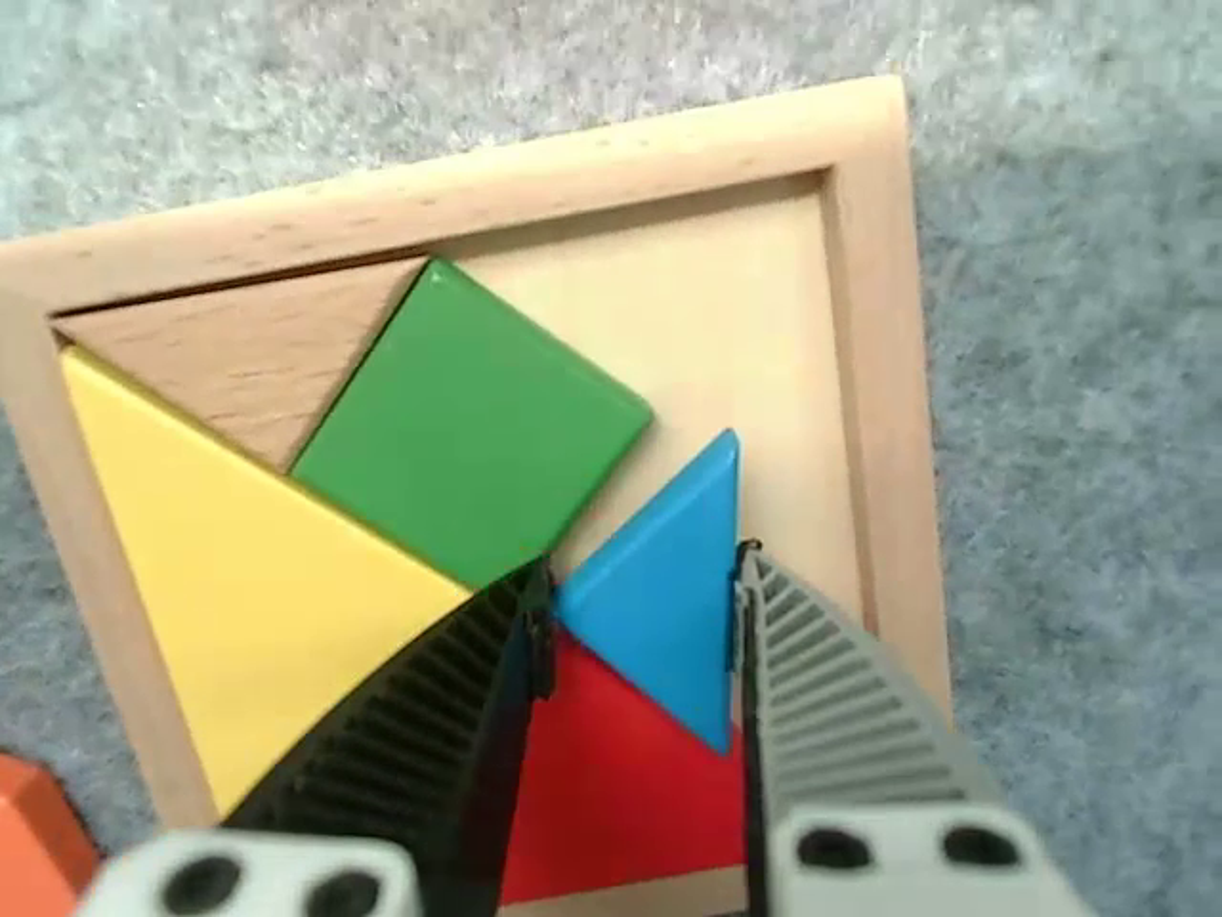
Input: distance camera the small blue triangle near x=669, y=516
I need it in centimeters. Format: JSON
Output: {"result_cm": 11.3}
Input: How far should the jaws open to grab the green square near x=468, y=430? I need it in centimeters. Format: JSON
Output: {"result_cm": 3.5}
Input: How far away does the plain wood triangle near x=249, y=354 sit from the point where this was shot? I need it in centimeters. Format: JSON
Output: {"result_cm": 11.2}
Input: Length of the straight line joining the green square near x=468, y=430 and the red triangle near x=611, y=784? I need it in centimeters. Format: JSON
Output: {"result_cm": 5.9}
